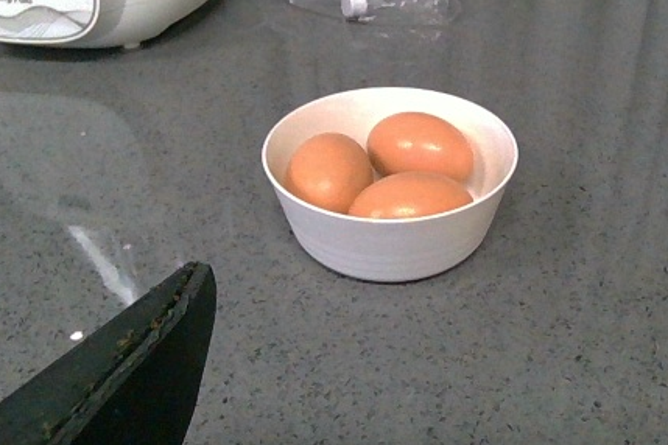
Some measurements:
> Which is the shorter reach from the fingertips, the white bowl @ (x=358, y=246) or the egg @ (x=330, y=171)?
The white bowl
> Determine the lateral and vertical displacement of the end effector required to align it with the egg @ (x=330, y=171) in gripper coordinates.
4.3 cm to the left and 8.3 cm down
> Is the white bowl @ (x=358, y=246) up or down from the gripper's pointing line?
Down
